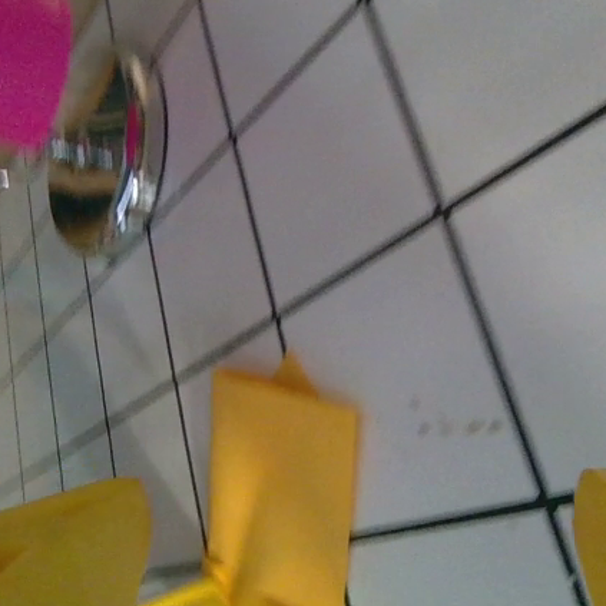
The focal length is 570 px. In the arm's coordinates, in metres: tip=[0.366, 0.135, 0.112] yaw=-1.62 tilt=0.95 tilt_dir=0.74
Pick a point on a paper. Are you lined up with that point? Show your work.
Paper: at (281, 490)
Going straight down, the gripper lands at: (595, 448)
Error right in the image ~ -0.144 m
Error up in the image ~ -0.029 m
Image right, in the arm's axes = (cos(yaw), sin(yaw)) = (cos(-1.62), sin(-1.62)) = (-0.049, -0.999)
Image up, in the arm's axes = (-sin(yaw), cos(yaw)) = (0.999, -0.049)
Move = error right * image right + error up * image up = -0.144 * (-0.049, -0.999) + (-0.029) * (0.999, -0.049) = (-0.022, 0.145) m
New position = tip + move = (0.366, 0.135) + (-0.022, 0.145) = (0.344, 0.280) m
Distance to move = sqrt((-0.022)**2 + 0.145**2) = 0.147 m
Lined up (within 0.02 m)? 0.147 >= 0.02, so no
